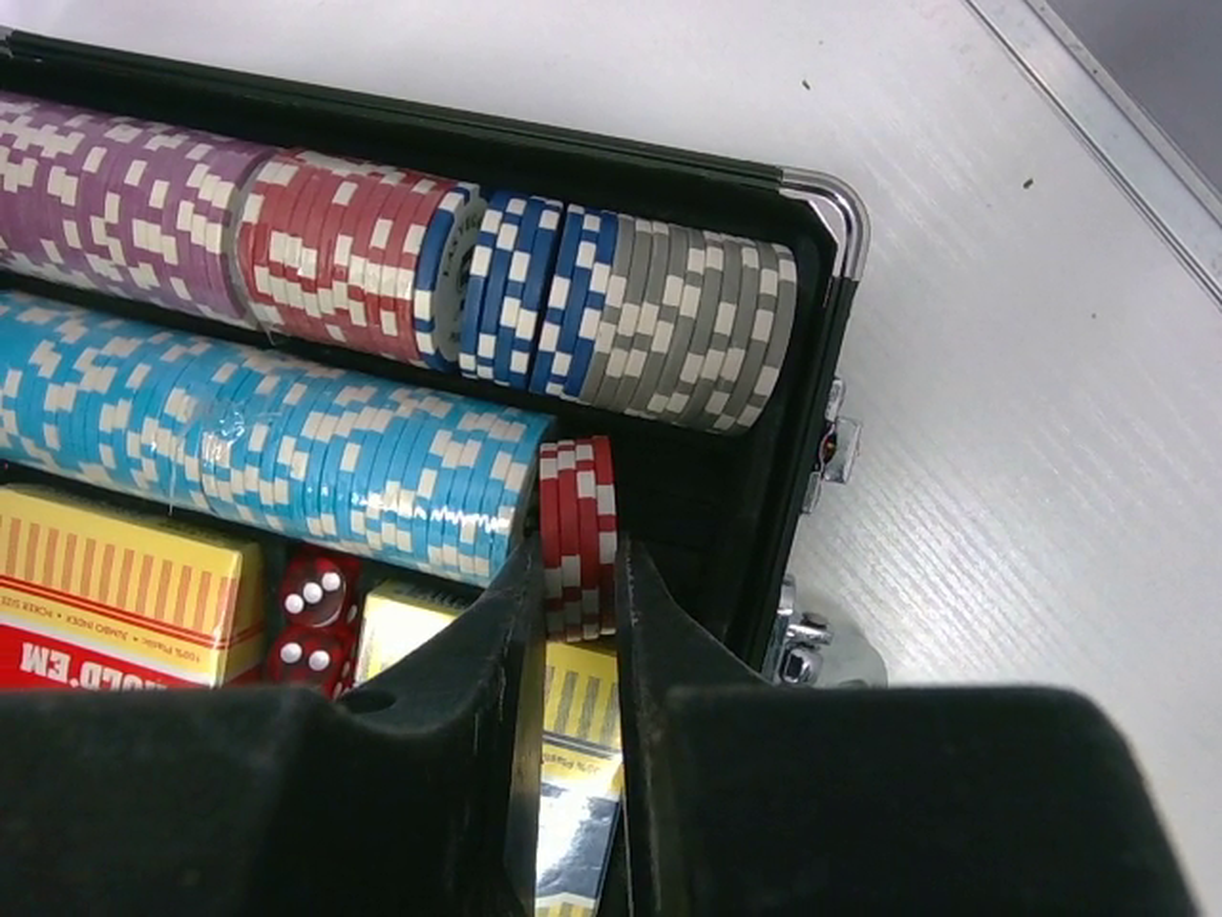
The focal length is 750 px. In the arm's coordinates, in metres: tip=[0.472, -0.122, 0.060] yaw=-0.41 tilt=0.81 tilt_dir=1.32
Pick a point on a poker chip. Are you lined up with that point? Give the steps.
Poker chip: at (218, 428)
Going straight down, the gripper lands at: (585, 561)
Error right in the image: about -0.075 m
Error up in the image: about 0.026 m
Image right, in the arm's axes = (cos(yaw), sin(yaw)) = (cos(-0.41), sin(-0.41)) = (0.917, -0.399)
Image up, in the arm's axes = (-sin(yaw), cos(yaw)) = (0.399, 0.917)
Move = error right * image right + error up * image up = -0.075 * (0.917, -0.399) + 0.026 * (0.399, 0.917) = (-0.058, 0.054) m
Target = tip + move = (0.472, -0.122) + (-0.058, 0.054) = (0.414, -0.068) m
Length of the move = sqrt((-0.058)^2 + 0.054^2) = 0.079 m
Lined up (within 0.02 m)? 0.079 >= 0.02, so no
